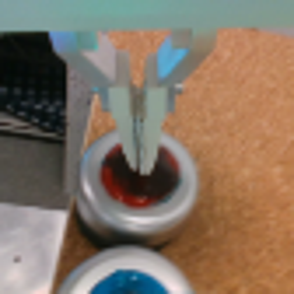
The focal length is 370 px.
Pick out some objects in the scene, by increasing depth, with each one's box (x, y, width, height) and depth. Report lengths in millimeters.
1. silver metal container: [60, 245, 136, 49]; 163 mm
2. silver metal container: [77, 133, 123, 112]; 184 mm
3. black keyboard: [0, 49, 66, 87]; 1765 mm

